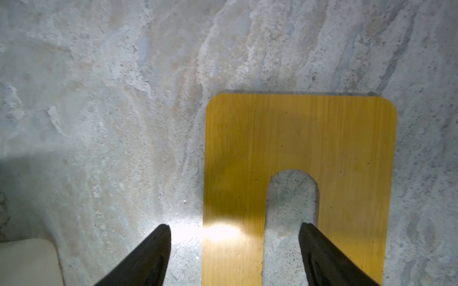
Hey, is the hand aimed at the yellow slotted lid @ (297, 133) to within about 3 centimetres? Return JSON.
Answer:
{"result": false}
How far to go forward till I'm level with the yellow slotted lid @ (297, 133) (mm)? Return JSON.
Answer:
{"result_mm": 41}
